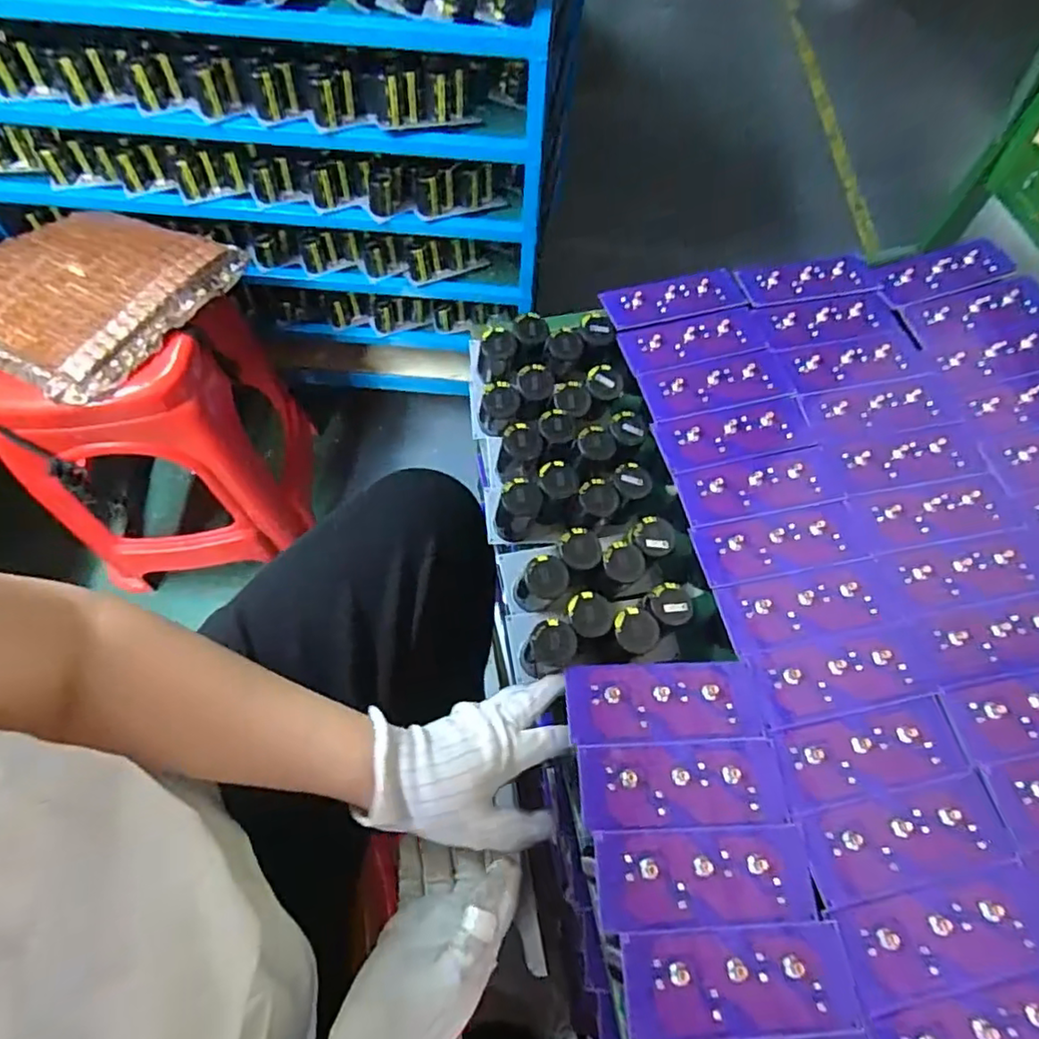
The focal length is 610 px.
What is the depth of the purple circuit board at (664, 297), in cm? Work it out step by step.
Edges: (605, 313), (738, 285)
Real size ≈ 13.4 cm
Apparent size = sqrt((738 - 605)^2 + (313 - 285)^2) = 136 px
Distance from the camera = focal length * real size / apparent size = 610 * 13.4 / 136 = 60.1 cm
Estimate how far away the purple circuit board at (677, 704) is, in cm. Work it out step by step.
Edges: (566, 706), (756, 698)
Real size ≈ 13.4 cm
Apparent size = sqrt((756 - 566)^2 + (706 - 698)^2) = 190 px
Distance from the camera = focal length * real size / apparent size = 610 * 13.4 / 190 = 43.0 cm
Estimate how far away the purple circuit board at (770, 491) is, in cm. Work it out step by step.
Edges: (682, 502), (834, 472)
Real size ≈ 13.1 cm
Apparent size = sqrt((834 - 682)^2 + (502 - 472)^2) = 155 px
Distance from the camera = focal length * real size / apparent size = 610 * 13.1 / 155 = 51.6 cm
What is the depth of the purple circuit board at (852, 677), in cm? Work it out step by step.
Edges: (759, 692), (924, 655)
Real size ≈ 12.3 cm
Apparent size = sqrt((924 - 759)^2 + (692 - 655)^2) = 169 px
Distance from the camera = focal length * real size / apparent size = 610 * 12.3 / 169 = 44.4 cm
